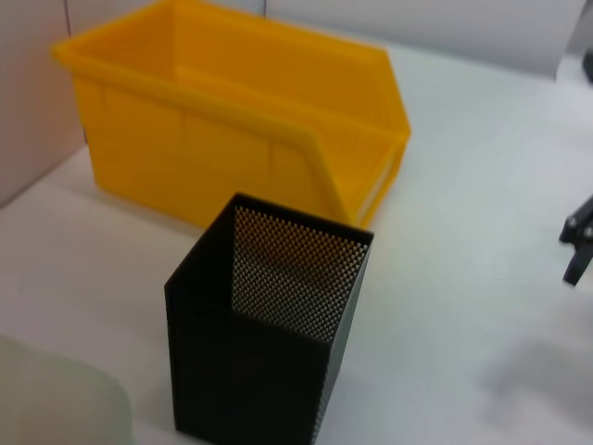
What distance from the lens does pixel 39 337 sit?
340 mm

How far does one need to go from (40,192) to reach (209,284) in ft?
0.763

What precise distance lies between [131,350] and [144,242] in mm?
97

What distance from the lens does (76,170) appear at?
1.544 ft

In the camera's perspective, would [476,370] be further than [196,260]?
Yes

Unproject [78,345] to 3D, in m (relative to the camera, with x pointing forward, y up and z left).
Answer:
(0.338, -0.072, 0.126)

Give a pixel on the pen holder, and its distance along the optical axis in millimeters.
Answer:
(270,343), 229 millimeters

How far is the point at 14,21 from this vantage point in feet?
1.241

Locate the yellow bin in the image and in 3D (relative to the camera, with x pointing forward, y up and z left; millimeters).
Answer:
[241,120], at (337, 63, 29)

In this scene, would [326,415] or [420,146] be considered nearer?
[326,415]

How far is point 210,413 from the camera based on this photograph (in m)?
0.279

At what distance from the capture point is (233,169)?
1.209ft

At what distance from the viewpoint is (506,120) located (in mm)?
615

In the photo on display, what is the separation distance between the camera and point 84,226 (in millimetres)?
419

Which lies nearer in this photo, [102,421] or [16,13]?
[102,421]

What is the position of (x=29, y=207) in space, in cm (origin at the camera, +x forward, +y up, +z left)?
(43.0, 1.3, 19.7)

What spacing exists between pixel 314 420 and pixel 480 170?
352 mm

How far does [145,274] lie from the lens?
387 mm

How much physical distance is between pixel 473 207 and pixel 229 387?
304mm
